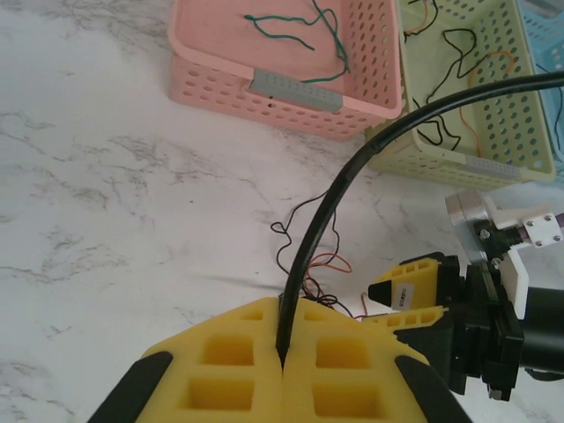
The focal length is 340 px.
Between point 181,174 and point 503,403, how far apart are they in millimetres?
425

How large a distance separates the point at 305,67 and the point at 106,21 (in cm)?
20.3

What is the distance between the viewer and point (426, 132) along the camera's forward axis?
441 mm

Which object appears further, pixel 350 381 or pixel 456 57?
pixel 456 57

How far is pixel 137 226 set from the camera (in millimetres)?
280

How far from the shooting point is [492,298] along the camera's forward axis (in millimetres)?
229

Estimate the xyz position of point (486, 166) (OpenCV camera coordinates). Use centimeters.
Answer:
(20.7, -4.4, 34.3)

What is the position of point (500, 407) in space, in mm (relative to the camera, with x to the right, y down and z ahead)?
(243, 218, 377)

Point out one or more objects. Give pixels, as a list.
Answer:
- black cable [309, 238]

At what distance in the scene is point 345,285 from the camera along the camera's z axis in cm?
34.0

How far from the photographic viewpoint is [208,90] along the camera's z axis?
0.958 ft

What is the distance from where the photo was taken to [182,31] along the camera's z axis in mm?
338

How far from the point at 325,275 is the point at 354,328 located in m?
0.27

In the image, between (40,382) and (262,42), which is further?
(262,42)

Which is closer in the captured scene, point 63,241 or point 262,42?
point 63,241

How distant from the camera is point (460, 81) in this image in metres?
0.49

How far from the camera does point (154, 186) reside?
0.29m

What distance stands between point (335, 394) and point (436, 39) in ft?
1.86
